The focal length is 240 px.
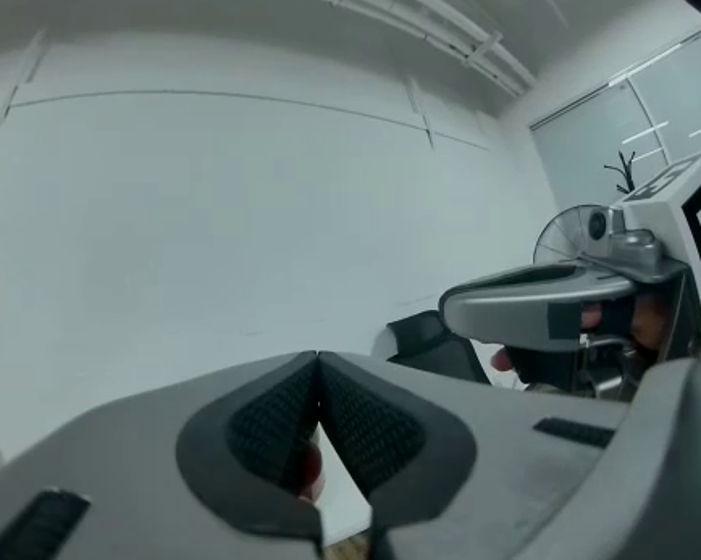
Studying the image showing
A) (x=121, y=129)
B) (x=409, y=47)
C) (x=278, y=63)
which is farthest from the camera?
(x=409, y=47)

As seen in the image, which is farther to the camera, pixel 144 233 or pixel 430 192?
pixel 430 192

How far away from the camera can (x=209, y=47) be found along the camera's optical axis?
0.829 m

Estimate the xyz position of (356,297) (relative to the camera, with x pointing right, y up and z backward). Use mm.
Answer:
(26, -82, -1131)

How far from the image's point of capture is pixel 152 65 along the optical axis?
67.8cm

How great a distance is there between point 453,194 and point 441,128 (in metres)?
0.591

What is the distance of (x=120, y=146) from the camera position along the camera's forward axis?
2.108 feet

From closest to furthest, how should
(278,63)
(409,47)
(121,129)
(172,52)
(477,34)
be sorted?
1. (121,129)
2. (172,52)
3. (278,63)
4. (477,34)
5. (409,47)

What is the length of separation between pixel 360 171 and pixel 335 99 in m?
0.501

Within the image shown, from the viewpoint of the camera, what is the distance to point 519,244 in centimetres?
200.3

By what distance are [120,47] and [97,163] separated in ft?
2.579

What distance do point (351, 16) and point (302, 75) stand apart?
3.861ft

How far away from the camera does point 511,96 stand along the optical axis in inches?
79.70

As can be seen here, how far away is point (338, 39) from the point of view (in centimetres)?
129.8

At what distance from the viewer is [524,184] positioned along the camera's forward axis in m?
2.178

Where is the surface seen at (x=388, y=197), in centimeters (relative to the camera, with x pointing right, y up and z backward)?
(21.7, 44.8, -129.1)

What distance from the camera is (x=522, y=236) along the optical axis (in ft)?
6.774

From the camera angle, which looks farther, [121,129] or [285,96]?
[285,96]

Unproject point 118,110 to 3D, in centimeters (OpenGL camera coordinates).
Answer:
(-102.1, 71.5, -61.8)

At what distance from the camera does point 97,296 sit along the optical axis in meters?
0.619

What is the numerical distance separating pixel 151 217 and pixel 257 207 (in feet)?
1.428

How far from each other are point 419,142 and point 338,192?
0.822 meters
